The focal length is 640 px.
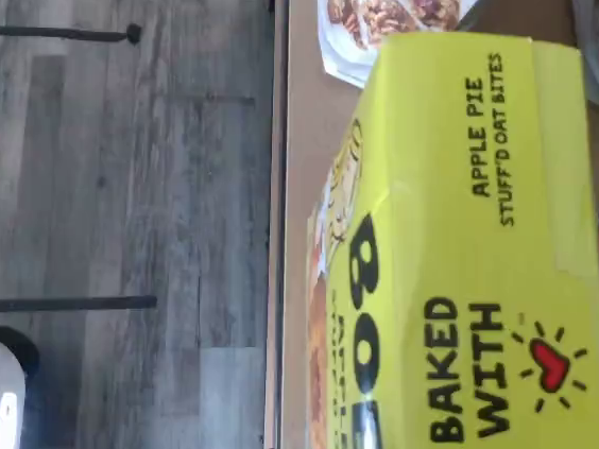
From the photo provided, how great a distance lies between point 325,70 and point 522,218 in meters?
0.20

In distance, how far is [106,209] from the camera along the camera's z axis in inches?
40.63

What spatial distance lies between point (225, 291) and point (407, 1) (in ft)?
2.62

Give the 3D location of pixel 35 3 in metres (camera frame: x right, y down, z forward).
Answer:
(-0.452, -0.378, 1.138)

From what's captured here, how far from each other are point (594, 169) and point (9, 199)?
93.4cm

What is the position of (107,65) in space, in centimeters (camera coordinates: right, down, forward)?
(-32.2, -26.7, 110.8)

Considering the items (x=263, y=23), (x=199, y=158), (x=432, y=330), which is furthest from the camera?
(x=263, y=23)

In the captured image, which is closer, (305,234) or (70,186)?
(305,234)

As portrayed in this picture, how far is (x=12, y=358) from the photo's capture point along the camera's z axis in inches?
28.26

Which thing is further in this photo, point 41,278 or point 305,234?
point 41,278

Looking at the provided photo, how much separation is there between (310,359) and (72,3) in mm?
1072

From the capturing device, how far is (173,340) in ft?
3.20

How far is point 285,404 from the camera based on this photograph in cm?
27.0

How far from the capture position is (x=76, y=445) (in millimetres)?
923

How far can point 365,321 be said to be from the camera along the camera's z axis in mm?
146

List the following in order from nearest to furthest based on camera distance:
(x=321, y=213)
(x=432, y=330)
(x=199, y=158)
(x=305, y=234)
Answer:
1. (x=432, y=330)
2. (x=321, y=213)
3. (x=305, y=234)
4. (x=199, y=158)

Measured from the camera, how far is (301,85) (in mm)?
314

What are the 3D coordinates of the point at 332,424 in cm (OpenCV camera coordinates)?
(1.0, 5.8, 18.3)

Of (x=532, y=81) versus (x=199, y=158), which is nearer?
(x=532, y=81)

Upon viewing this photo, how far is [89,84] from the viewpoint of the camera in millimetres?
1096

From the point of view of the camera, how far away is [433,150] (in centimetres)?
14.1

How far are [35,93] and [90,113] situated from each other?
0.10m

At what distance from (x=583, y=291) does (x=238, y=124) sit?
3.243ft
